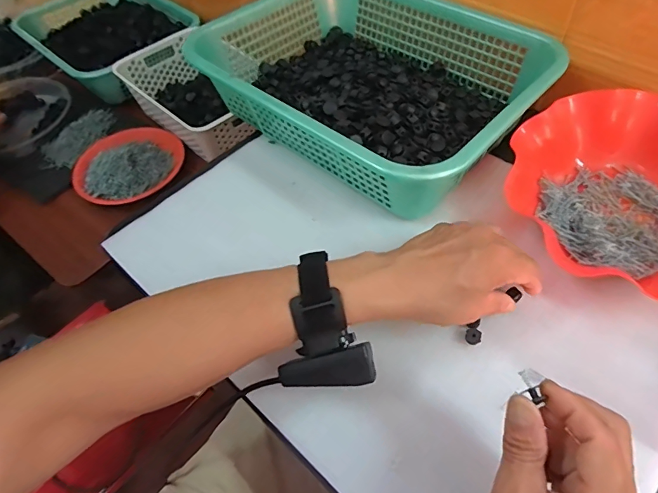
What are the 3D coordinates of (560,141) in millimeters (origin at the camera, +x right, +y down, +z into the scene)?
(259, -117, 464)

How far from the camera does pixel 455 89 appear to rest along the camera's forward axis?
0.565 meters

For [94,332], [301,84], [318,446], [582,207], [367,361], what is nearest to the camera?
[94,332]

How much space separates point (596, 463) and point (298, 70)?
0.569m

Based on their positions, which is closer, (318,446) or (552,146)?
(318,446)

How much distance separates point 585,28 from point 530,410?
1.456ft

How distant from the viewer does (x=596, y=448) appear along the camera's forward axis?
22.6 cm

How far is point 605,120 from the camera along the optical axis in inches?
17.69

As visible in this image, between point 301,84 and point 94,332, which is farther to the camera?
point 301,84

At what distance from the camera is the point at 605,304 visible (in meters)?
0.389

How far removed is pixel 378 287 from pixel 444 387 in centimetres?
11.9

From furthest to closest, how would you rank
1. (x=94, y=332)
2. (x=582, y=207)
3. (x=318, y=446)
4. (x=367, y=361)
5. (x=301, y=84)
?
(x=301, y=84)
(x=582, y=207)
(x=318, y=446)
(x=367, y=361)
(x=94, y=332)

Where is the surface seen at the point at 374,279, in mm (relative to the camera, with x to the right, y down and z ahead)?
(34, 24, 321)

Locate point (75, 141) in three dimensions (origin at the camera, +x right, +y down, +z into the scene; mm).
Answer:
(-502, -211, 914)

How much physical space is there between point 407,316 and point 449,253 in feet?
0.187

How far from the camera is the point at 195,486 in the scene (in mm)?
471

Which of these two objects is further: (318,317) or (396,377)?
(396,377)

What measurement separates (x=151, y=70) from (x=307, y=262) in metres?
0.803

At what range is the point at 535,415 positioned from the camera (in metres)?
0.246

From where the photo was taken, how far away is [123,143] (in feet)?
2.965

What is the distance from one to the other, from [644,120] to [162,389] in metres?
0.511

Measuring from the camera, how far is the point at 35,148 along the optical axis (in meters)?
0.914

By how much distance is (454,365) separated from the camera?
14.81 inches
